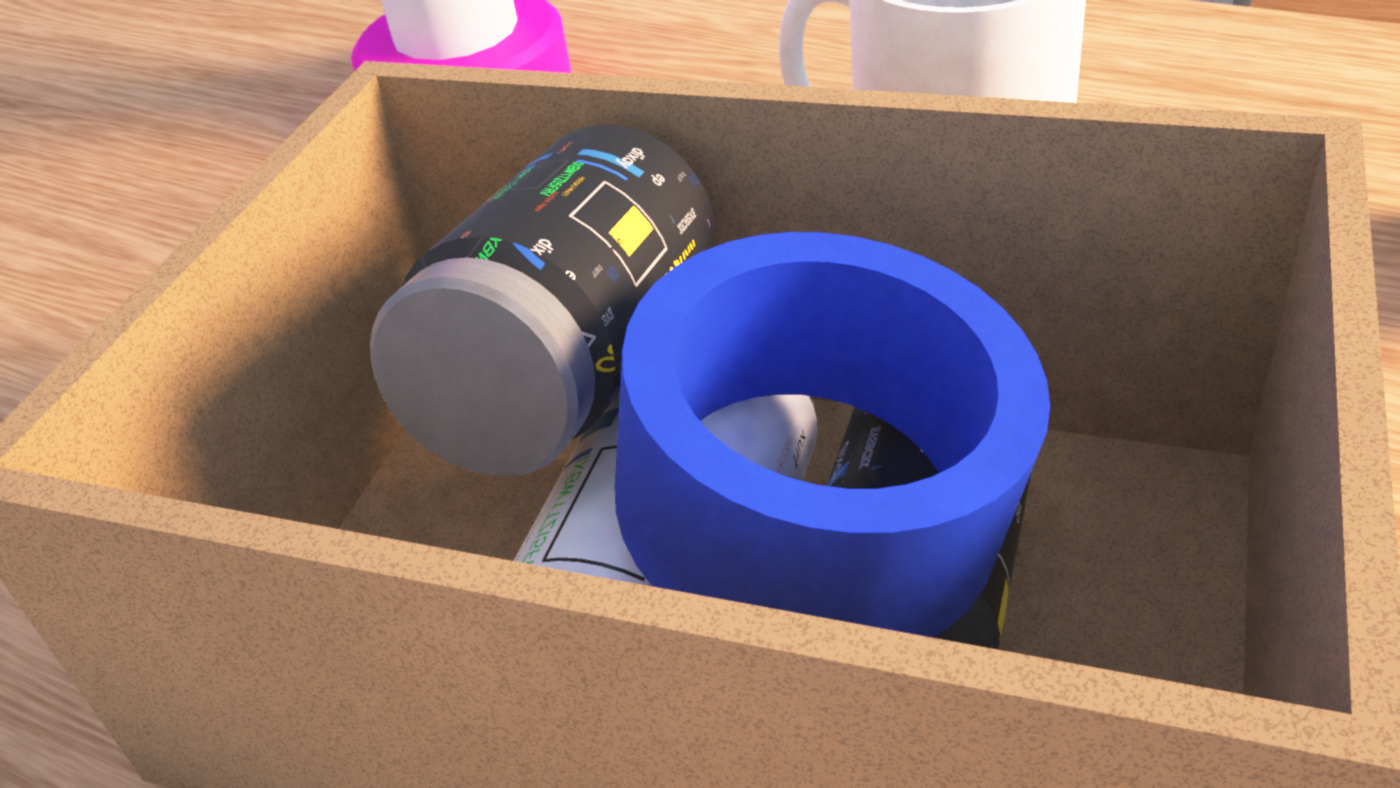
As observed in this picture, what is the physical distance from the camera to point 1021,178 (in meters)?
0.374

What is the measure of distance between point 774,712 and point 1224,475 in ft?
0.735

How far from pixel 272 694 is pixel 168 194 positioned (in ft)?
1.254

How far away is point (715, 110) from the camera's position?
391mm

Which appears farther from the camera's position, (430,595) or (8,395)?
(8,395)

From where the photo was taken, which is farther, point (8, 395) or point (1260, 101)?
point (1260, 101)

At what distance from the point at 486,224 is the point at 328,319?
0.348ft

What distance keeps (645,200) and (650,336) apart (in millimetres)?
71

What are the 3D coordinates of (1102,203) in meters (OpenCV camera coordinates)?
(0.115, -0.054, 0.372)

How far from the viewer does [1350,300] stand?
0.289 m

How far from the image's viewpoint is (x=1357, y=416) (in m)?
0.262

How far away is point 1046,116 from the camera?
0.360m

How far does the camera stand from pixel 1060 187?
0.372m

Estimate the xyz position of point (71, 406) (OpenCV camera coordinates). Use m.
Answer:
(-0.153, 0.003, 0.317)

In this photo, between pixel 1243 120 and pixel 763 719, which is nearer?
pixel 763 719

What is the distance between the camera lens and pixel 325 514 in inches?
16.82

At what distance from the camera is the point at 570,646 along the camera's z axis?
0.255m

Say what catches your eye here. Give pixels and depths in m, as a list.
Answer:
- jar [537,300]: 0.314 m
